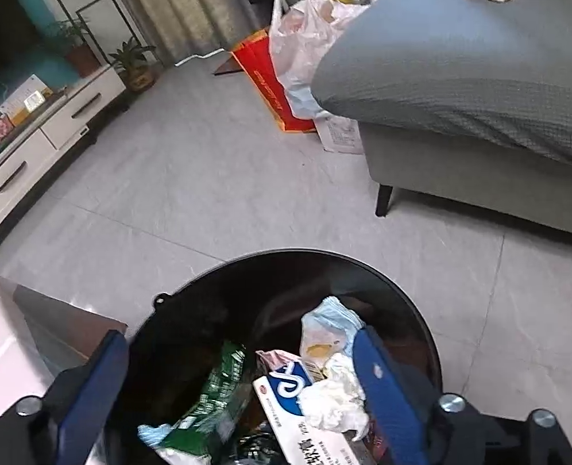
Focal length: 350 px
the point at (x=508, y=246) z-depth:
64 centimetres
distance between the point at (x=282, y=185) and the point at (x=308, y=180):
8 centimetres
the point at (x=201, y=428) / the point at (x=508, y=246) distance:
69 centimetres
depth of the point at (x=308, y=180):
98 centimetres
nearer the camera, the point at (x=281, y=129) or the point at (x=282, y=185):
the point at (x=282, y=185)
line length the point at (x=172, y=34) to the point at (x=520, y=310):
260 centimetres
